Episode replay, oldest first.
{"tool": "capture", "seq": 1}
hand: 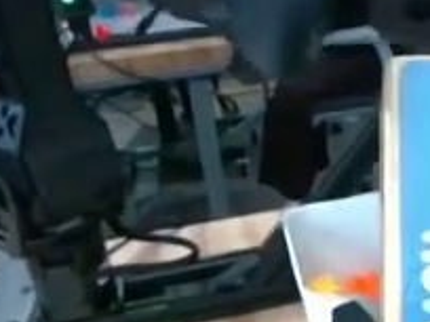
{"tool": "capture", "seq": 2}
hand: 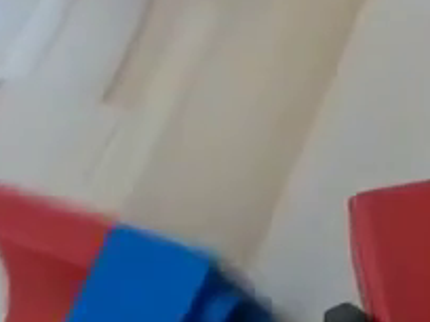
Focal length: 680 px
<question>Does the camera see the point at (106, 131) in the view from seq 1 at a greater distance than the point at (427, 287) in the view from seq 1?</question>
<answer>Yes.</answer>
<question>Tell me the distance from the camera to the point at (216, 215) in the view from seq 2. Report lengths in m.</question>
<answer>Depth: 0.146 m.</answer>
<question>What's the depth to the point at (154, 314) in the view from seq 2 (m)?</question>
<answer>Somewhere near 0.104 m.</answer>
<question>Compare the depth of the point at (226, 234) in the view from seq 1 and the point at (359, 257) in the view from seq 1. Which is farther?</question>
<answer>The point at (226, 234) in the view from seq 1 is deeper.</answer>
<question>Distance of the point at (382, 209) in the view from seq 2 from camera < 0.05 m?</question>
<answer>No.</answer>
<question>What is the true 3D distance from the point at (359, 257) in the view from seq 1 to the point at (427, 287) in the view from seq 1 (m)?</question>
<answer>I'd say 0.418 m.</answer>
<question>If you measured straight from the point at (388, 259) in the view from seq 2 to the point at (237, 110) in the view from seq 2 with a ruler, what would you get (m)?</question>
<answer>They're about 0.071 m apart.</answer>
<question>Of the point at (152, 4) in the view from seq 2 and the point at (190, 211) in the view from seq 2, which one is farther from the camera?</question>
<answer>I think the point at (152, 4) in the view from seq 2.</answer>
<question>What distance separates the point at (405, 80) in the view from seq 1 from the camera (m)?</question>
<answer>It's roughly 0.093 m from the lens.</answer>
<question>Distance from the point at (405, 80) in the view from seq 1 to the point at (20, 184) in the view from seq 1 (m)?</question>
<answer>It comes to 0.419 m.</answer>
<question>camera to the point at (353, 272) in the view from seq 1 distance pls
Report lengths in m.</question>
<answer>Its depth is about 0.491 m.</answer>
